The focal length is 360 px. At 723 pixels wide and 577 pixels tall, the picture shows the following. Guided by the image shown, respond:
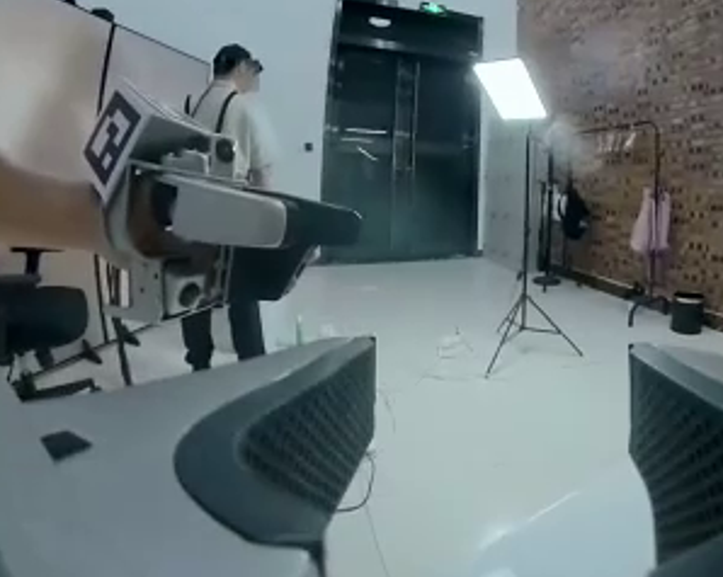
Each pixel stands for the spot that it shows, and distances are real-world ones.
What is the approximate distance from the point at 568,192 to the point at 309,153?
273.2 centimetres

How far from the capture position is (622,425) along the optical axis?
1.29m

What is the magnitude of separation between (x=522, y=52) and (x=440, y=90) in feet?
3.93

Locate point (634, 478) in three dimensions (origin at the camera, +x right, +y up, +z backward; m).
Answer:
(0.826, -0.719, -1.025)

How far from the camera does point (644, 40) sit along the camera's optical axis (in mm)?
1809

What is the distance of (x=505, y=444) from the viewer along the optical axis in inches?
53.89

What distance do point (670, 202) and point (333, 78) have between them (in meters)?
3.60

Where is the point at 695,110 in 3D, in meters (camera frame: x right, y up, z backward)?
(2.204, 1.094, -1.569)

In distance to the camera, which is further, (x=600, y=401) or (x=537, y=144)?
(x=537, y=144)

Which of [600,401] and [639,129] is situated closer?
[600,401]

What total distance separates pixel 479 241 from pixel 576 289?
5.490 feet

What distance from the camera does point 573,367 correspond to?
180.4 cm

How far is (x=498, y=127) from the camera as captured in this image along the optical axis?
377.3cm

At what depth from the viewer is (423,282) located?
3.60 meters

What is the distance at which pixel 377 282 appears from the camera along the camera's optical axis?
144.53 inches

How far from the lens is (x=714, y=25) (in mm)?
1197

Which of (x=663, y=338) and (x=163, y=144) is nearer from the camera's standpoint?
(x=163, y=144)

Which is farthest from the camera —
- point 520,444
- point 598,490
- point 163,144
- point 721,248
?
point 721,248

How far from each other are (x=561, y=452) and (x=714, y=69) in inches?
98.52

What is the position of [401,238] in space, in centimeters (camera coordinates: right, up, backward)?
(45.3, 57.0, -437.0)

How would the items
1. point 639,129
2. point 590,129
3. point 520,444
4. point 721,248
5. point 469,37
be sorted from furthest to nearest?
point 469,37 → point 590,129 → point 639,129 → point 721,248 → point 520,444

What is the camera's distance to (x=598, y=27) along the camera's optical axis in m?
2.26

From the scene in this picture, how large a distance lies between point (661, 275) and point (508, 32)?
3605 millimetres
